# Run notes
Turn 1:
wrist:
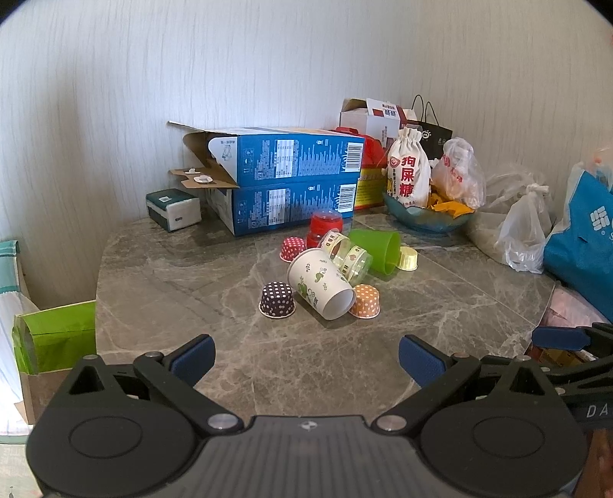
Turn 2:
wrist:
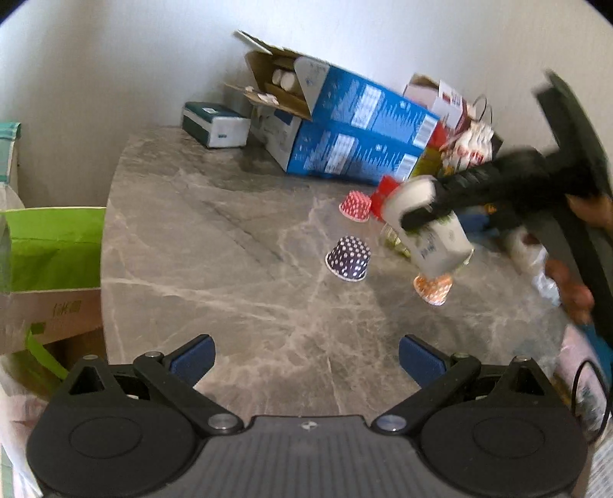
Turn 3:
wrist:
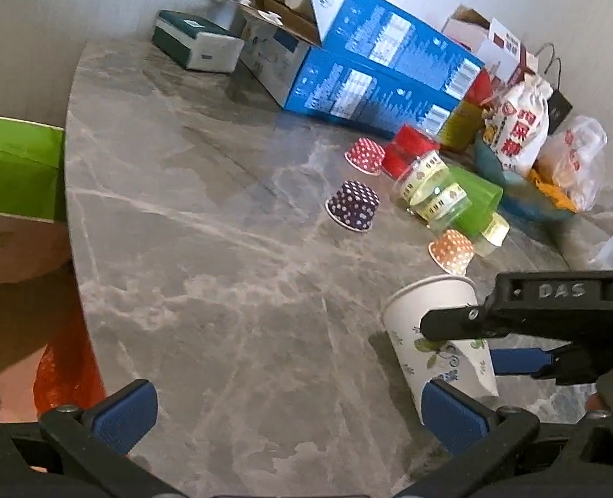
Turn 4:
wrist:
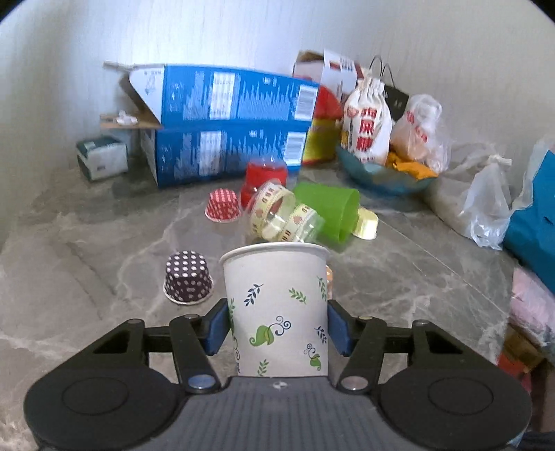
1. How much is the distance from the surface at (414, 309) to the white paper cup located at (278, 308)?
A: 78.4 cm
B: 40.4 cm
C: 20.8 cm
C: 20.8 cm
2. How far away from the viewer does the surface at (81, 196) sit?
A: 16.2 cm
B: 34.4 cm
B: 34.4 cm
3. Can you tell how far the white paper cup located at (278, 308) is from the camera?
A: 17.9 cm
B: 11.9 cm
B: 11.9 cm
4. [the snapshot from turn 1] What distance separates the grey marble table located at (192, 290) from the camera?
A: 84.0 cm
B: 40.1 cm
B: 40.1 cm
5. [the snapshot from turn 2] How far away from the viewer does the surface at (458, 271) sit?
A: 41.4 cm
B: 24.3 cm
A: 41.4 cm
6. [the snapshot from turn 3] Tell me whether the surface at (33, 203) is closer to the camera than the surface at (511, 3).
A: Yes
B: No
A: Yes
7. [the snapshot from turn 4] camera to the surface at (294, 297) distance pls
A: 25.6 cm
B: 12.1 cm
B: 12.1 cm
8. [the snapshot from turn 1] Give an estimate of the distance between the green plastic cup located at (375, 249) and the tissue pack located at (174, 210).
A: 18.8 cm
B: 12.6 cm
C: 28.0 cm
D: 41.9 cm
D: 41.9 cm
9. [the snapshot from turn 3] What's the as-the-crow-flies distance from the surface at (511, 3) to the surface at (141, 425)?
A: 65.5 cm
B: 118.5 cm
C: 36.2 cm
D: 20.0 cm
B: 118.5 cm
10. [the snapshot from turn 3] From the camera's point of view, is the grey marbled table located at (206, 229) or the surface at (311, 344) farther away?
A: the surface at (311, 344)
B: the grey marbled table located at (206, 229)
B: the grey marbled table located at (206, 229)
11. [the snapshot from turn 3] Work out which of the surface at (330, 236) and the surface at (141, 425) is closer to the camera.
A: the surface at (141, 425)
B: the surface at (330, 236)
A: the surface at (141, 425)
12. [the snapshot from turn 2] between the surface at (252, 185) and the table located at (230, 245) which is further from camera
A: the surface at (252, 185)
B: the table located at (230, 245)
A: the surface at (252, 185)
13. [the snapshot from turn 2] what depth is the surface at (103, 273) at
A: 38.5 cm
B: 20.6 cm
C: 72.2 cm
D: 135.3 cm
B: 20.6 cm
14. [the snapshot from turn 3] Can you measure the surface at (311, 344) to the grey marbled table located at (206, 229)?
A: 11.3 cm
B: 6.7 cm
A: 11.3 cm
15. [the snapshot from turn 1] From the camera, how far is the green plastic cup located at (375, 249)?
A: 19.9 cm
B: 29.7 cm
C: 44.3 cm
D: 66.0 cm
C: 44.3 cm
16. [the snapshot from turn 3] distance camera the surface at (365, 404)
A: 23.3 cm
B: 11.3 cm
A: 23.3 cm
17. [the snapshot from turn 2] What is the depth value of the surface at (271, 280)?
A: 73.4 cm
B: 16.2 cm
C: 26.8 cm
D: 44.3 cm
C: 26.8 cm
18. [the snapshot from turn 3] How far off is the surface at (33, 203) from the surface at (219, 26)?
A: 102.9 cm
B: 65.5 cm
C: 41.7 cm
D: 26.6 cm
C: 41.7 cm
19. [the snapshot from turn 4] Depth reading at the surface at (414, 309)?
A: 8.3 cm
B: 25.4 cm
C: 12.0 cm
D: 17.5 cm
B: 25.4 cm
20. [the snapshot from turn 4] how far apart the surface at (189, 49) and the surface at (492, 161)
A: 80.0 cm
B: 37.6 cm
A: 80.0 cm
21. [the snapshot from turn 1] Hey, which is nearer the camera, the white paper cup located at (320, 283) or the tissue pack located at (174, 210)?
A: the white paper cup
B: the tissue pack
A: the white paper cup
